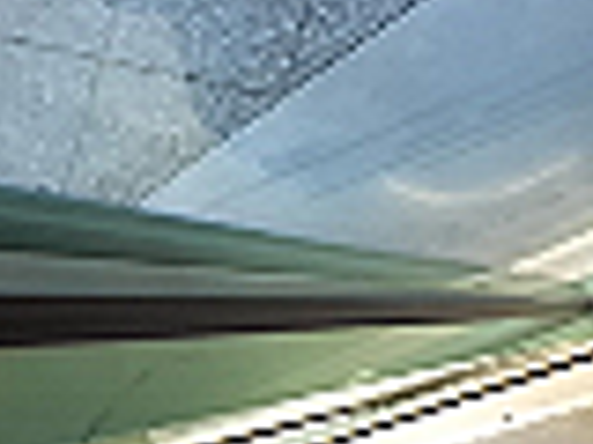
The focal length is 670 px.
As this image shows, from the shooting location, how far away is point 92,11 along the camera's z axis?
3.963 ft

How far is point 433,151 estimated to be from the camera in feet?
3.315

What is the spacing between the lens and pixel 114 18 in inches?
46.99

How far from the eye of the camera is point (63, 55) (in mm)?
1261

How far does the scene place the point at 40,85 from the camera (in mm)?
1304

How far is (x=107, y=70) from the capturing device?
1.227 meters
